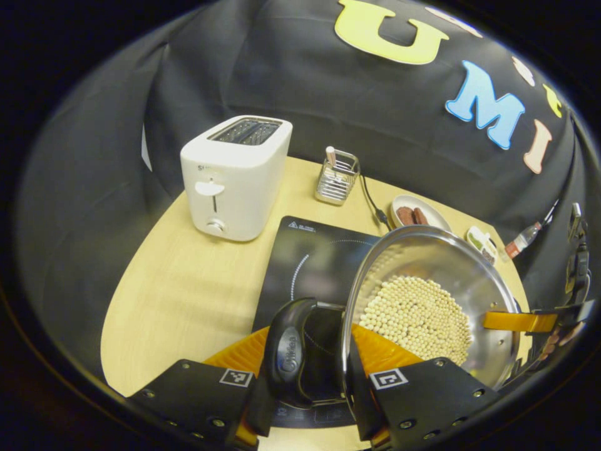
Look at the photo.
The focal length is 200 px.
Q1. How much distance separates the camera from the point at column 175, row 142? Say it as you would aloud.
A1. fifty-seven centimetres

Q2. How much distance separates the camera from the point at column 354, row 208? Say it as you would aloud.
A2. forty-eight centimetres

Q3. How much distance separates the camera from the point at column 260, row 222? Say it as you would aloud.
A3. thirty-four centimetres

Q4. How much distance separates the camera from the point at column 167, row 163? Say it as you would aloud.
A4. sixty-four centimetres

Q5. How much distance separates the camera from the point at column 158, row 188? Say it as you would aloud.
A5. sixty-nine centimetres

Q6. How much distance separates the camera from the point at column 287, row 145? Say it as you would aloud.
A6. thirty-seven centimetres

Q7. Can you tell how far the point at column 366, row 324 is from the camera? Say it as you would aloud.
A7. sixteen centimetres

